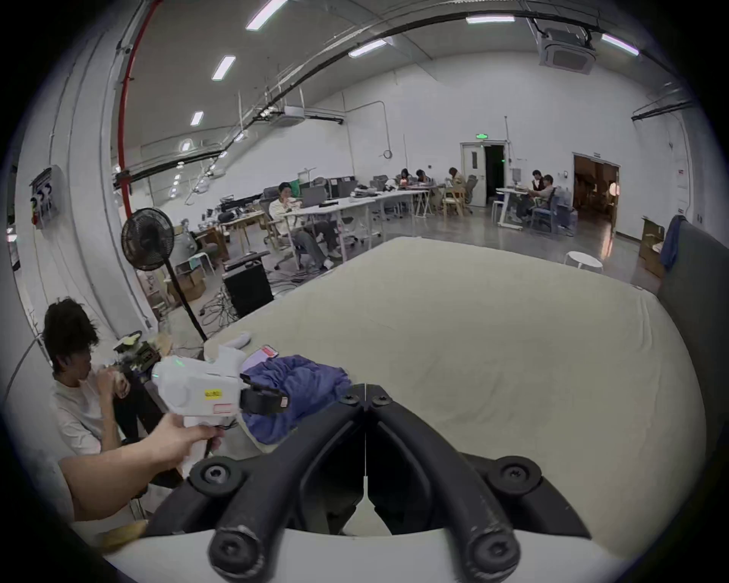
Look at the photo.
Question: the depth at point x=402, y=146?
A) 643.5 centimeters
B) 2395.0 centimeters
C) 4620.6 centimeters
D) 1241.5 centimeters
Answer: A

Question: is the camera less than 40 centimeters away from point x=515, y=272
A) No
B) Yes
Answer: A

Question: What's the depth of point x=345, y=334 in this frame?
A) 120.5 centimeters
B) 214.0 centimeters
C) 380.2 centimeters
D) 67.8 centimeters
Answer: D

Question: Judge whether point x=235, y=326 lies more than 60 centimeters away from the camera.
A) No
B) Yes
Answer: B

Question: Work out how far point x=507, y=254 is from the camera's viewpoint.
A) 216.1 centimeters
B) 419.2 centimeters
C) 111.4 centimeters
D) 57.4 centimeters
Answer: C

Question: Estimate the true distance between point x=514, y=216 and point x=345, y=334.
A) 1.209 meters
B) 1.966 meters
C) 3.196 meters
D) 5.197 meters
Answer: D

